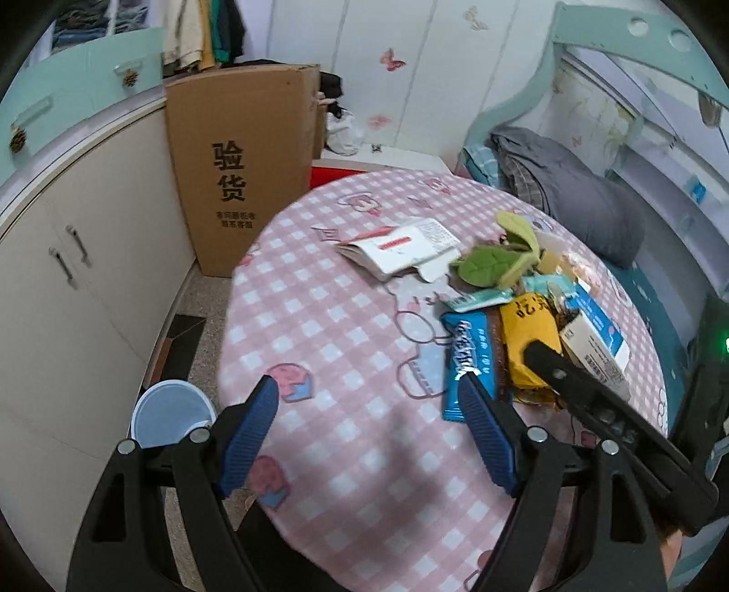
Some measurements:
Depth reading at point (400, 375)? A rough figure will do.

183 millimeters

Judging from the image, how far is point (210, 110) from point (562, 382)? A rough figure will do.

920 millimeters

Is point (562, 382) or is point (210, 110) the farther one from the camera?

Point (210, 110)

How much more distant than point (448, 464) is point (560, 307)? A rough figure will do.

39 millimeters

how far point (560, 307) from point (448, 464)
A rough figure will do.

147 millimeters

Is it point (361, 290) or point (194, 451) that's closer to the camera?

Point (194, 451)

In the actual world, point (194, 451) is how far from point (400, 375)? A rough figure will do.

142 millimeters

